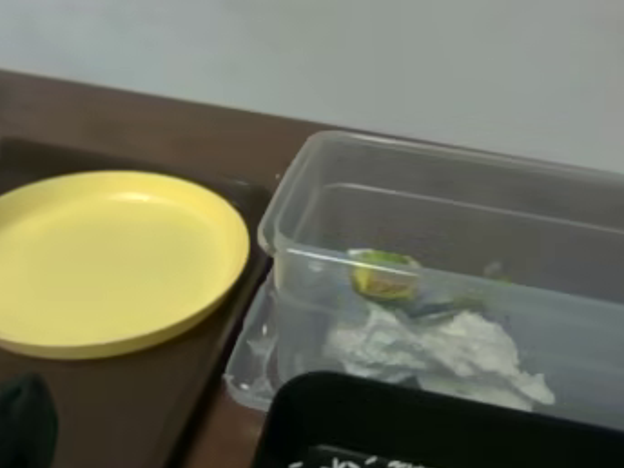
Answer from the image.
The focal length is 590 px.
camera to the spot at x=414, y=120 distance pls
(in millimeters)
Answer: 591
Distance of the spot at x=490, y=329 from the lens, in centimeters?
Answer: 27.1
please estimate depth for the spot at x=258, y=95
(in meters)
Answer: 0.618
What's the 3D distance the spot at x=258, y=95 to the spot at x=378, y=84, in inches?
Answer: 5.0
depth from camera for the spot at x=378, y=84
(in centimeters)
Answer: 58.1
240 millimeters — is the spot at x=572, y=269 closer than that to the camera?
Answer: No.
